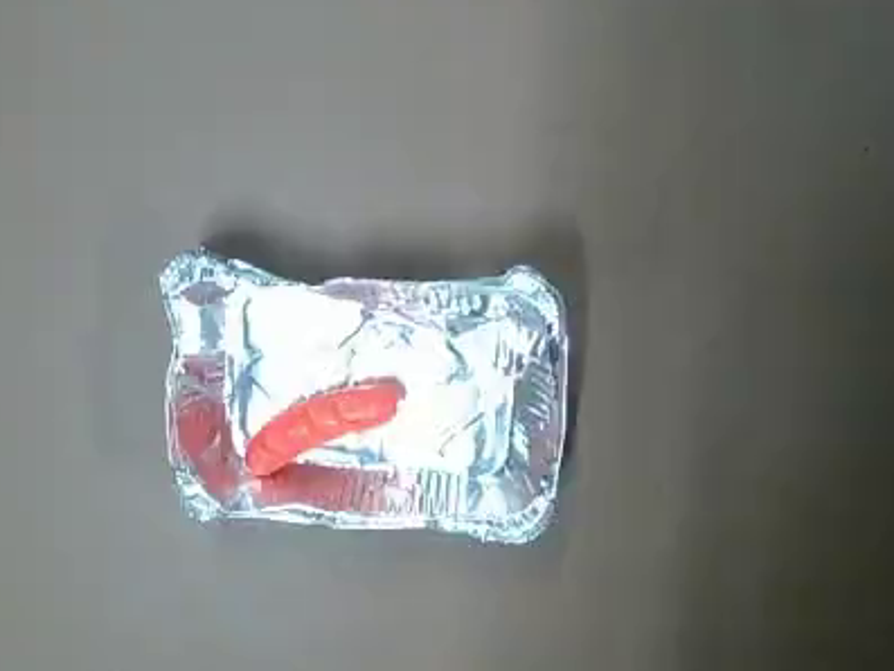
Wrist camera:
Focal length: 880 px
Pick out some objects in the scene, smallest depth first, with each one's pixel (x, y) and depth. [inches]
- red chili pepper: [320, 417], 20.4 in
- aluminum foil tray: [474, 446], 20.7 in

